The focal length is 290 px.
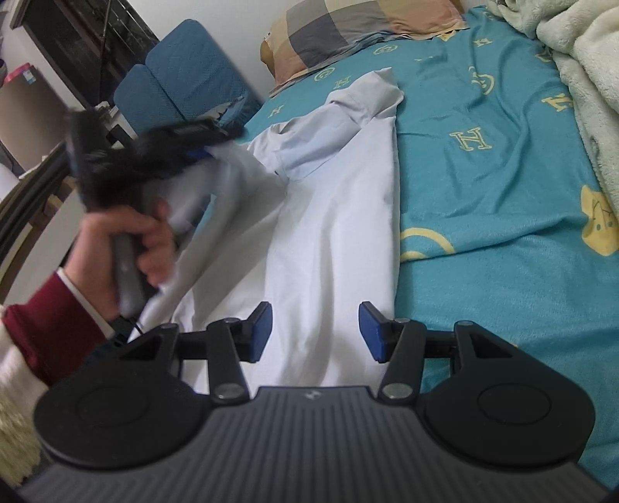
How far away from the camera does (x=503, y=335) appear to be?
14.3 cm

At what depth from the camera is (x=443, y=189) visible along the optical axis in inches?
9.81

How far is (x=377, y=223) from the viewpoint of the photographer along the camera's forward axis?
0.233 meters

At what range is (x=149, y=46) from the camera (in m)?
1.092

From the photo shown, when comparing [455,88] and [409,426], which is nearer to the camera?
[409,426]

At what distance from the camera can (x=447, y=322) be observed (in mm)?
172

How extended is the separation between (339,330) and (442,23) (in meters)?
0.881

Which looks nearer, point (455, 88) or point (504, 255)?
point (504, 255)

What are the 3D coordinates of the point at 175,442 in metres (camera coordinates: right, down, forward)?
(-0.025, 0.036, 0.038)

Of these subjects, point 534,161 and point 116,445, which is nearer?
point 116,445

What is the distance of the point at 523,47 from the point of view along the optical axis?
0.347 metres

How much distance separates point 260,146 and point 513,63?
1.665 feet

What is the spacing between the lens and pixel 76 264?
0.590ft

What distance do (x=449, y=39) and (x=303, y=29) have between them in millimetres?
500

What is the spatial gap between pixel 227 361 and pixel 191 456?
3.4 cm

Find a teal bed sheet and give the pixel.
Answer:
(483, 185)

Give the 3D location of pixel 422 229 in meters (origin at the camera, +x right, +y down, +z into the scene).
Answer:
(0.085, -0.010, 0.218)

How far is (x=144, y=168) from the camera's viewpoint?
0.663 feet
